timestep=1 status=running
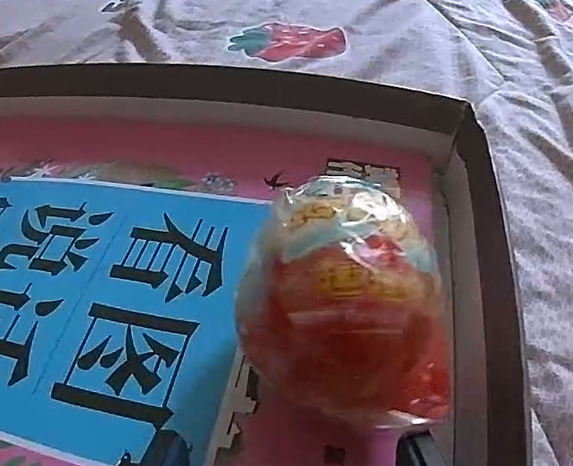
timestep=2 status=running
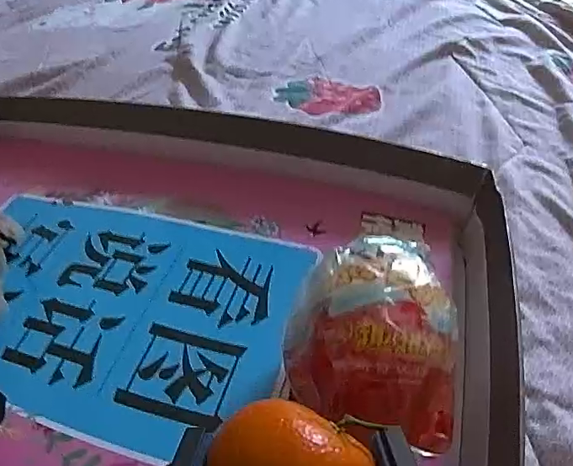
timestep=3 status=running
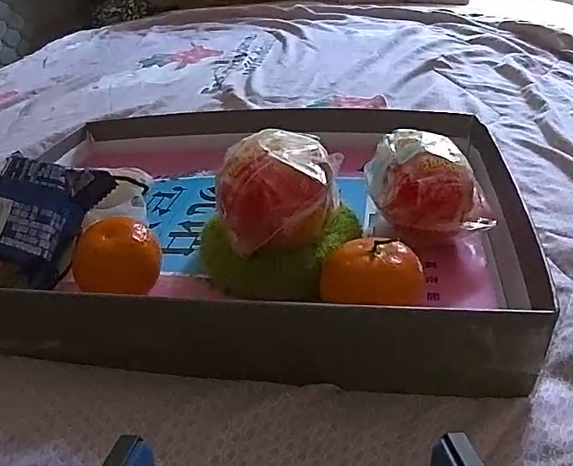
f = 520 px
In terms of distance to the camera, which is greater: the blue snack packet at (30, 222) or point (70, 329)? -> the blue snack packet at (30, 222)
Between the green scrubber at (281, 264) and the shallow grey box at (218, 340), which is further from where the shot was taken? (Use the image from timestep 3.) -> the green scrubber
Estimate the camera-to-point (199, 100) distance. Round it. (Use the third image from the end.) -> roughly 0.24 meters
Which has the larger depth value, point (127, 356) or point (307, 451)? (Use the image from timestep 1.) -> point (127, 356)
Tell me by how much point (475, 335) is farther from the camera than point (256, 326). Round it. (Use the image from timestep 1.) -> roughly 0.03 meters
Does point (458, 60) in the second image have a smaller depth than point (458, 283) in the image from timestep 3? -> no
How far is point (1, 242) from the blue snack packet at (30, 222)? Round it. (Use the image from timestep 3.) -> roughly 0.02 meters
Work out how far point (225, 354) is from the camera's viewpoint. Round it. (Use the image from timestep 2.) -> roughly 0.18 meters
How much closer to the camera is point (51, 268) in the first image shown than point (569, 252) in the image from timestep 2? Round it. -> 0.07 meters
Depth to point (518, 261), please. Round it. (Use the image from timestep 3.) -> roughly 0.21 meters
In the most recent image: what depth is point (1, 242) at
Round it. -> roughly 0.22 meters
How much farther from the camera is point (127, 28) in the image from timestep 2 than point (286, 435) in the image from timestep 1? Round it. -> 0.31 meters
